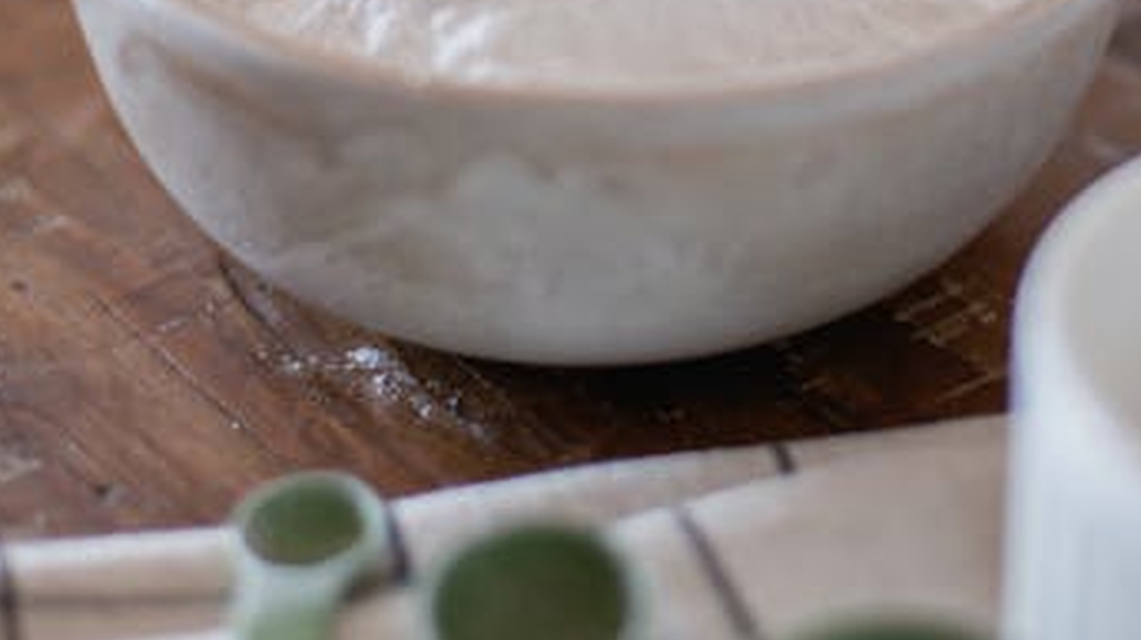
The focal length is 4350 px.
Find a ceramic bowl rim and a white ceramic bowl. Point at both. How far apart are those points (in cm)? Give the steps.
Ceramic bowl rim: pixel (661, 107), depth ≈ 50.5 cm
White ceramic bowl: pixel (582, 164), depth ≈ 50.8 cm
Offset in the image plane ≈ 1.2 cm
Depth offset = 50.8 - 50.5 = 0.3 cm
Straight-line distance = sqrt(offset in the image plane^2 + depth offset^2) = sqrt(1.2^2 + 0.3^2) = 1.2 cm
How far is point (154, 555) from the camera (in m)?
0.514
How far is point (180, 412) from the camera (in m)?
0.550
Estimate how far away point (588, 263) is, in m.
0.519
